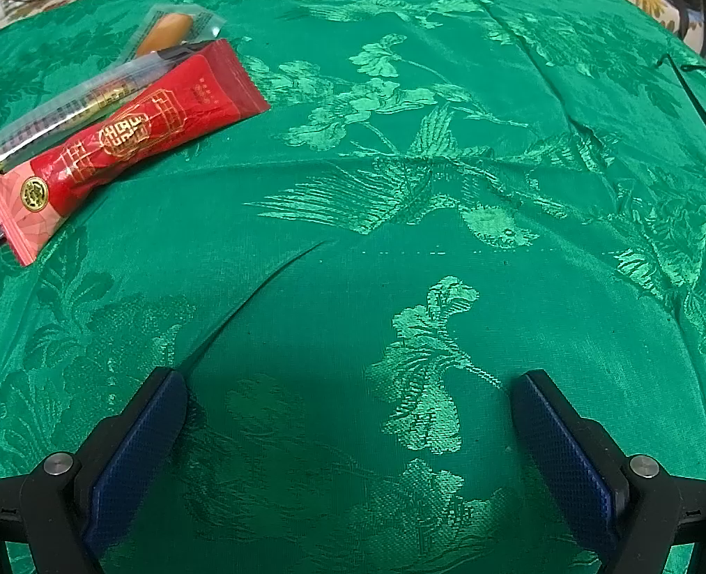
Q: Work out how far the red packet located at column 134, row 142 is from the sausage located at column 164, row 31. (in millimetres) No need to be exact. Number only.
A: 131
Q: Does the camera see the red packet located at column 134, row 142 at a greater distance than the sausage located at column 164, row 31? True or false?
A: False.
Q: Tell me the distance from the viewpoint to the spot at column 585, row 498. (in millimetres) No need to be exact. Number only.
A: 72
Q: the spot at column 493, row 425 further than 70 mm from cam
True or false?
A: True.
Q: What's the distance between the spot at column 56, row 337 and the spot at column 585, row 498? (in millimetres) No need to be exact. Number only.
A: 165
